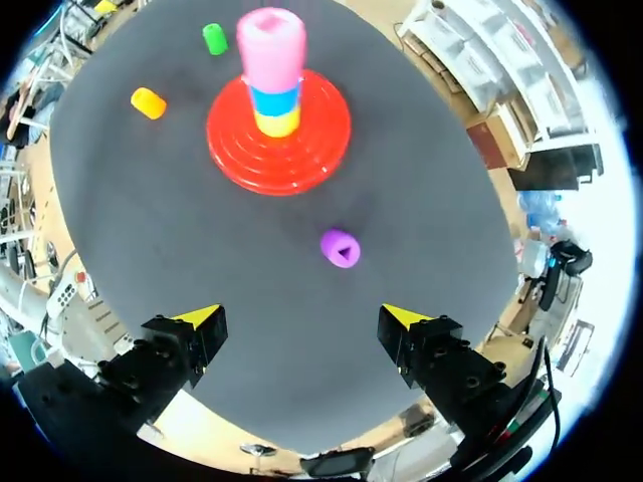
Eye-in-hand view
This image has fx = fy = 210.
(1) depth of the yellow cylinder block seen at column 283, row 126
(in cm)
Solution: around 19.2 cm
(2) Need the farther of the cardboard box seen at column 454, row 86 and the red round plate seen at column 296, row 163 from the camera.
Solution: the cardboard box
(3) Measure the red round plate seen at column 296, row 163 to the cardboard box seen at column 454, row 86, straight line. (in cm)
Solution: around 160.9 cm
